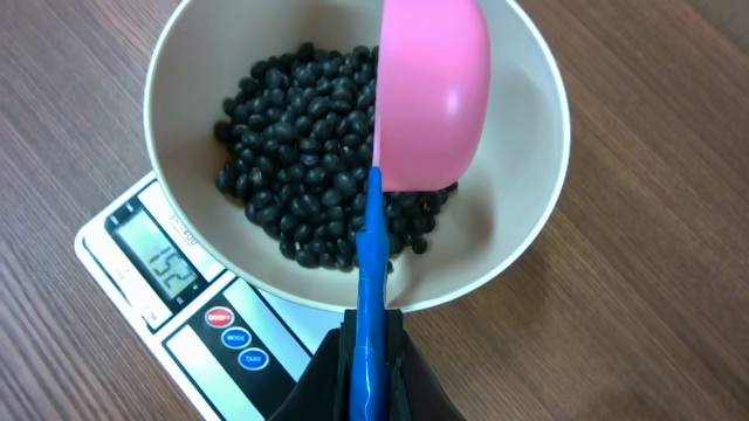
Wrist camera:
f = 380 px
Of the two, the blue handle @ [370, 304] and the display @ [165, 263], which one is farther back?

The display.

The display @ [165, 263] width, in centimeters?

About 1.9 cm.

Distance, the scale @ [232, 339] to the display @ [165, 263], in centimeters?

About 5.5 cm.

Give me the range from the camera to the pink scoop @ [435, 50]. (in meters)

About 0.107 m.

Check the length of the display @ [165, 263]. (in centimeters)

About 5.0 cm.

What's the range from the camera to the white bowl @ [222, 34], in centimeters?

About 17.0 cm.

